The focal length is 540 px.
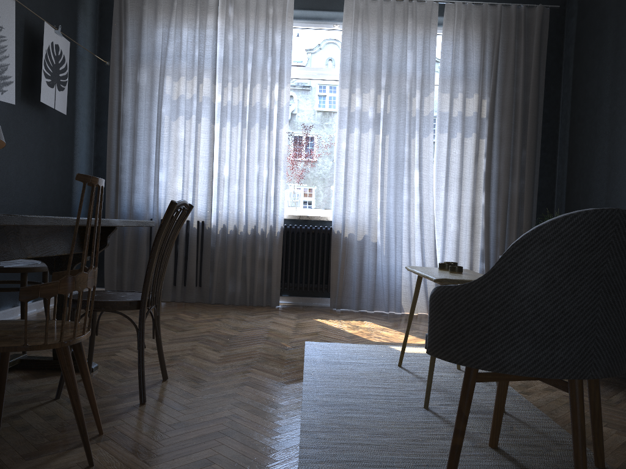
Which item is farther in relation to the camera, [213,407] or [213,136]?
[213,136]

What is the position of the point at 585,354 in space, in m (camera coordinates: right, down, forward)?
(0.72, 0.29, 1.43)

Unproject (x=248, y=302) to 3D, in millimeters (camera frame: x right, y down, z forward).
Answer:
(-575, 530, 4832)

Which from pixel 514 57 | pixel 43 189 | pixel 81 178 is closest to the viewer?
pixel 81 178

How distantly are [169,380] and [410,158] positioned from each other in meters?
3.08

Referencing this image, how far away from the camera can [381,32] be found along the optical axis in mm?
4769

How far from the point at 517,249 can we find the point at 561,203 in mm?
3898

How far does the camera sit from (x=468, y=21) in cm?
477

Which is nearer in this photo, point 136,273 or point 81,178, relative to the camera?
point 81,178

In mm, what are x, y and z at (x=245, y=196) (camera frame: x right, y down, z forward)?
(-605, -414, 4855)

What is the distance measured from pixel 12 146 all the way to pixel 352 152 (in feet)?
8.67

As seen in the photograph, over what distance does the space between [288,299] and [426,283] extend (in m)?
1.26

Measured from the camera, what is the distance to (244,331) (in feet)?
12.0

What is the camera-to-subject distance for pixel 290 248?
192 inches

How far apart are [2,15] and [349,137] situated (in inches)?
107

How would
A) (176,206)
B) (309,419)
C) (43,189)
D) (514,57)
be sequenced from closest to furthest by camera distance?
(309,419), (176,206), (43,189), (514,57)

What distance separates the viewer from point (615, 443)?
195cm

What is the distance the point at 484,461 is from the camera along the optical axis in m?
1.73

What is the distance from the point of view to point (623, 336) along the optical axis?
1.48m

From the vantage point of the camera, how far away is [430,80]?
190 inches

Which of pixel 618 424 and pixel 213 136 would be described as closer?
pixel 618 424

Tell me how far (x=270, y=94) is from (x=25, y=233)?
315 centimetres

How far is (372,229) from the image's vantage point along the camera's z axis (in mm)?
4810
